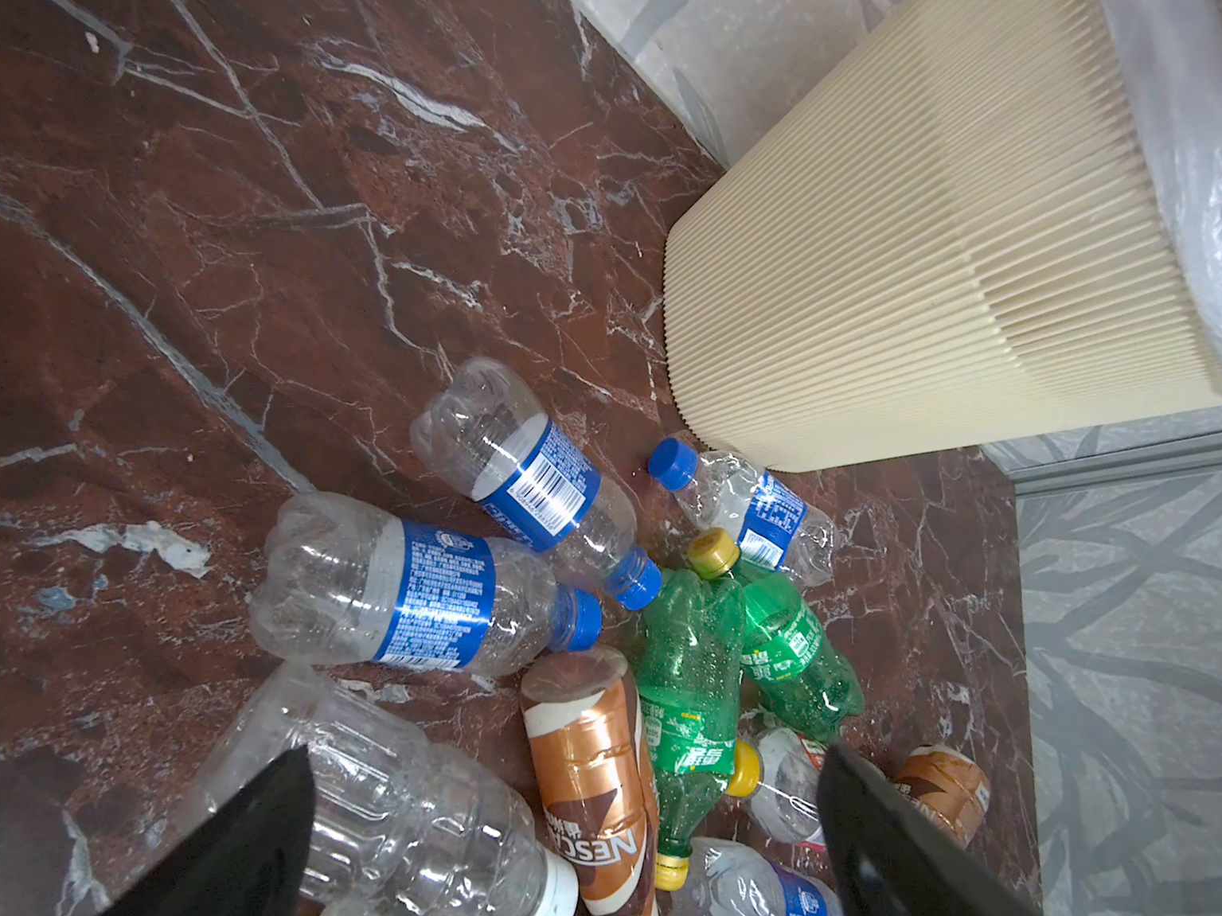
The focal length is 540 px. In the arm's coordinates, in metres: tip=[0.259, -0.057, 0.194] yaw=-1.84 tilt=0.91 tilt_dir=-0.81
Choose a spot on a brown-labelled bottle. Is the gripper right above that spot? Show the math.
Brown-labelled bottle: at (590, 785)
Going straight down, the gripper lands at: (356, 709)
Offset right in the image ≈ 0.108 m
Offset up in the image ≈ -0.038 m
Image right, in the arm's axes = (cos(yaw), sin(yaw)) = (cos(-1.84), sin(-1.84)) = (-0.266, -0.964)
Image up, in the arm's axes = (-sin(yaw), cos(yaw)) = (0.964, -0.266)
Move = offset right × image right + offset up × image up = 0.108 × (-0.266, -0.964) + (-0.038) × (0.964, -0.266) = (-0.065, -0.094) m
Target = tip + move = (0.259, -0.057) + (-0.065, -0.094) = (0.194, -0.151) m
Distance to move = √((-0.065)² + (-0.094)²) = 0.114 m
Lined up (within 0.02 m)? 0.114 ≥ 0.02, so no
